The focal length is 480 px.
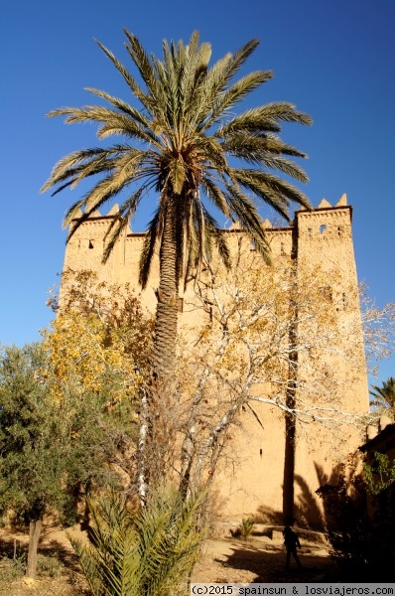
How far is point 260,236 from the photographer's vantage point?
11812mm

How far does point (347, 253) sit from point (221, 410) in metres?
7.87

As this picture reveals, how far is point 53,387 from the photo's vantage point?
35.7ft

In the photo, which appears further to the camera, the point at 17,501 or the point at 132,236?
the point at 132,236

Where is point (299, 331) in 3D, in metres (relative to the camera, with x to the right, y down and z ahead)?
(2.93, 0.96, 13.81)

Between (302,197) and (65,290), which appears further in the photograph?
(65,290)

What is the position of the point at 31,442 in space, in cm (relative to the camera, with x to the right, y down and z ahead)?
(-352, 306, 1013)

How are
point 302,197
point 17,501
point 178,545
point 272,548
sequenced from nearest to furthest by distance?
point 178,545, point 17,501, point 302,197, point 272,548

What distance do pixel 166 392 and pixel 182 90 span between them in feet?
21.5

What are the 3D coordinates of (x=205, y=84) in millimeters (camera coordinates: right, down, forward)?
(188, -4751, 10688)

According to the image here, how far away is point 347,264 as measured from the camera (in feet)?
56.3

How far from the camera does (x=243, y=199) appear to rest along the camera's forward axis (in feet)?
37.2

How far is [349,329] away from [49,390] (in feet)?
29.7

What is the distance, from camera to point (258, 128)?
35.0ft

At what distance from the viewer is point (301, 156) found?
1122 cm

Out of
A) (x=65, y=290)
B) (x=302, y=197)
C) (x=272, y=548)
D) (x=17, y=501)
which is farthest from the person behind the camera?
(x=65, y=290)

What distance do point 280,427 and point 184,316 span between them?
18.1 feet

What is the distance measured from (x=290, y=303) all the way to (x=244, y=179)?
4.81 m

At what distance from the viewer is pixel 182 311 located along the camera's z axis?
59.8 ft

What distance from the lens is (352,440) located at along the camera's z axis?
15.0 metres

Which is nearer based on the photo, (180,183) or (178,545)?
(178,545)

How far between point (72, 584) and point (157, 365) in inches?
176

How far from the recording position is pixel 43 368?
430 inches
